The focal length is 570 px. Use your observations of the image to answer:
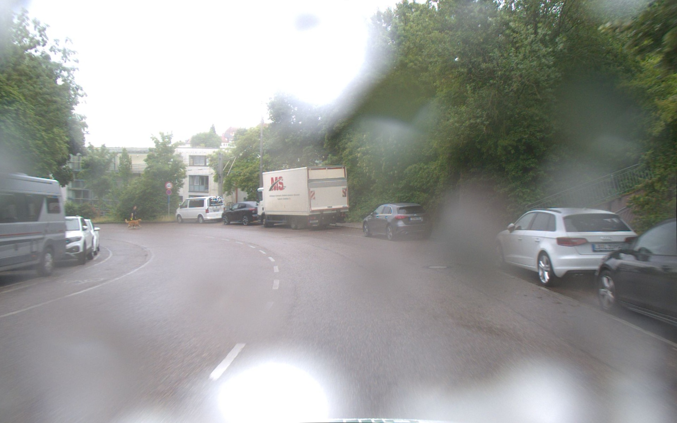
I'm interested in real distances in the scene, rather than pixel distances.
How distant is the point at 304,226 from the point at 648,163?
21.2 meters

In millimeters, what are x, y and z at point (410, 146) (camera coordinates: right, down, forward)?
(3068, -2710, 26182)

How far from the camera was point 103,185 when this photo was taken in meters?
52.9

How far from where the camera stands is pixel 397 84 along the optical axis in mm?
39715

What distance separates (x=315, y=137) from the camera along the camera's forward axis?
5664 cm

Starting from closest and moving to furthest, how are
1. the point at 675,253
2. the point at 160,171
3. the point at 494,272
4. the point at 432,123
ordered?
1. the point at 675,253
2. the point at 494,272
3. the point at 432,123
4. the point at 160,171

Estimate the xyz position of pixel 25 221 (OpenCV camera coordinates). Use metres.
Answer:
(-7.50, 0.31, 13.40)

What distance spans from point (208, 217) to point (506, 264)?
33889mm

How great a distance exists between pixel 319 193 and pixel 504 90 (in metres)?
13.7

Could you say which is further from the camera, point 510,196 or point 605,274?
point 510,196

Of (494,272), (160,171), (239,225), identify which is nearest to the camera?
(494,272)

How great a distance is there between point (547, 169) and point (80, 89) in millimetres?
19550

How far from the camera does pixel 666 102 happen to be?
44.9 ft

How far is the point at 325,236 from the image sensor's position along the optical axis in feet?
84.9

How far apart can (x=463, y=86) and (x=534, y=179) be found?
14.2 ft

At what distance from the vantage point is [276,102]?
196ft

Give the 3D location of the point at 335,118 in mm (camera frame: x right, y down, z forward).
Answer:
(-589, -6259, 41786)

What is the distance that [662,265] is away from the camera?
687cm

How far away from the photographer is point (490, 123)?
21.8 m

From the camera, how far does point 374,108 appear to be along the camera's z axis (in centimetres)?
4214

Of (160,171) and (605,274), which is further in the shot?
(160,171)

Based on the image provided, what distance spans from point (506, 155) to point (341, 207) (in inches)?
490

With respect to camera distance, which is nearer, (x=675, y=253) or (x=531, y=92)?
(x=675, y=253)
